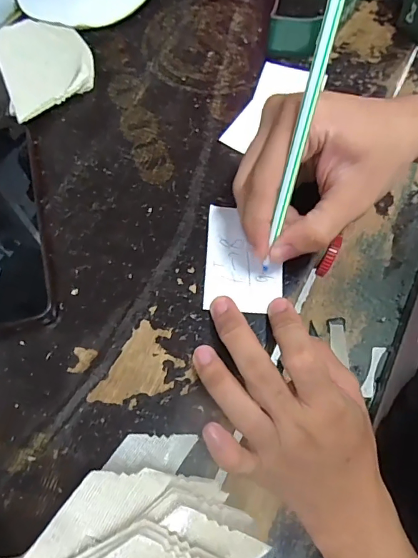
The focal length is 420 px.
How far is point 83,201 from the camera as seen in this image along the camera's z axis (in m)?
0.299

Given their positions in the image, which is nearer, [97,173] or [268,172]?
[268,172]

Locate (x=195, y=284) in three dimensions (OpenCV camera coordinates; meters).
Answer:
(-0.009, 0.004, 0.269)

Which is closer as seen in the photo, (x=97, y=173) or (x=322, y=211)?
(x=322, y=211)

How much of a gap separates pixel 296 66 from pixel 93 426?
31.6 centimetres

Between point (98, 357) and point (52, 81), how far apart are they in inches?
9.21

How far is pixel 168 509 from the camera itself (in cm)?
18.1

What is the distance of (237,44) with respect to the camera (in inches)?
14.79

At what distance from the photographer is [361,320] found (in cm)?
59.9

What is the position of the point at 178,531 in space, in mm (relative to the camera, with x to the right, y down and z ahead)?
(-13, 109, 174)

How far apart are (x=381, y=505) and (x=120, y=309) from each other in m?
0.211

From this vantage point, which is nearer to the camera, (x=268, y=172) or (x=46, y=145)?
(x=268, y=172)

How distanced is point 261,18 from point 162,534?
1.331 ft

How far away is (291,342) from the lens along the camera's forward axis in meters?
0.232

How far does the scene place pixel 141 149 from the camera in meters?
0.323

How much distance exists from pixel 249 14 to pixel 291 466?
0.371 metres

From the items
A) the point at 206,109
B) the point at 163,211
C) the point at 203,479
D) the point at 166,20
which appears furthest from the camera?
the point at 166,20

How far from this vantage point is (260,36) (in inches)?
15.14

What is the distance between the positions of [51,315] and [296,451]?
0.168 metres

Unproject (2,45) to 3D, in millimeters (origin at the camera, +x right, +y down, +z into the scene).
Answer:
(-173, -193, 356)

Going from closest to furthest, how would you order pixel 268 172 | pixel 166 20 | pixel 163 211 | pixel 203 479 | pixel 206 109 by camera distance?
pixel 203 479 < pixel 268 172 < pixel 163 211 < pixel 206 109 < pixel 166 20

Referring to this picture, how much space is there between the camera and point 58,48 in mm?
364

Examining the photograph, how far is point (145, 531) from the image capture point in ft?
0.547
